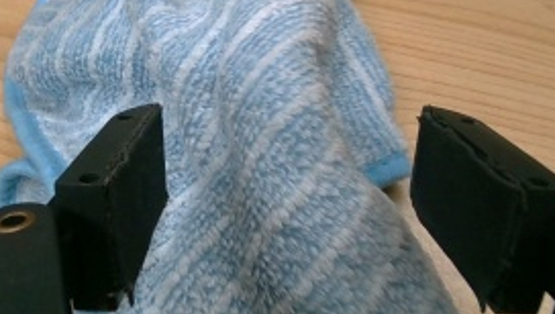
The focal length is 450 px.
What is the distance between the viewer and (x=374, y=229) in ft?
0.343

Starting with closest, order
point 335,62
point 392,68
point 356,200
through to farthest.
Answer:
point 356,200
point 335,62
point 392,68

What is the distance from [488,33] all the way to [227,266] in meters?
0.144

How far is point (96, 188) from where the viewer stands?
0.219 ft

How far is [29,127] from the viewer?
0.168 meters

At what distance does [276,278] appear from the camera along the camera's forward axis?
106 millimetres

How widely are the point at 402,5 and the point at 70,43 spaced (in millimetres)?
141

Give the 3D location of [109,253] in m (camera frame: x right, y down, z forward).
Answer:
(-0.027, 0.015, 0.070)

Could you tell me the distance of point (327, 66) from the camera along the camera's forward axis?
0.452 feet

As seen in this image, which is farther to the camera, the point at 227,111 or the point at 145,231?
the point at 227,111

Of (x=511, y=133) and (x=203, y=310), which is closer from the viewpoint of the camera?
(x=203, y=310)

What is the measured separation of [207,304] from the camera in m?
0.119

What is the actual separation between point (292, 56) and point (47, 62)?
104mm

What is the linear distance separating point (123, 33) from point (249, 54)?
0.193 ft

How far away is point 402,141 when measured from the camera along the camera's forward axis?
143mm

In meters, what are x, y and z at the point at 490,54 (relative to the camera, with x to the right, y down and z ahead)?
(0.085, -0.041, 0.179)

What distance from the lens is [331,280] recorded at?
0.334ft
